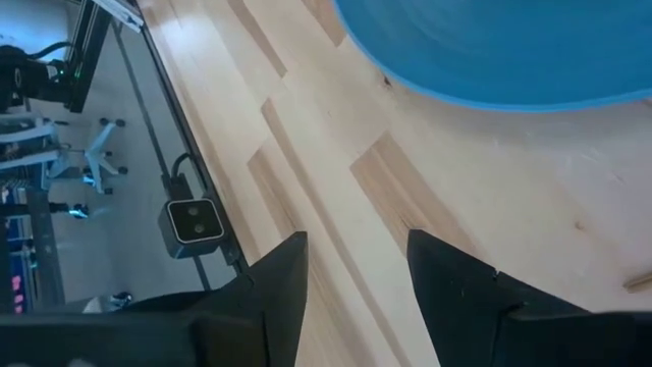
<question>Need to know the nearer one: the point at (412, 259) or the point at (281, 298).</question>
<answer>point at (281, 298)</answer>
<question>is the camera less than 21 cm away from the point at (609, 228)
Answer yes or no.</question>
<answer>yes</answer>
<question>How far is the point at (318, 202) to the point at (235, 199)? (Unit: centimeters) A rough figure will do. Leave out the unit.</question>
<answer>10</answer>
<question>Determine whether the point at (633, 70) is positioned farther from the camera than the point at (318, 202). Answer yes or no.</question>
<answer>no</answer>
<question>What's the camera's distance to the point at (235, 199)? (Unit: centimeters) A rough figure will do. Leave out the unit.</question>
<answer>31</answer>
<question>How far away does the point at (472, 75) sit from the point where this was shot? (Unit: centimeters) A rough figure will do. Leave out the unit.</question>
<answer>16</answer>
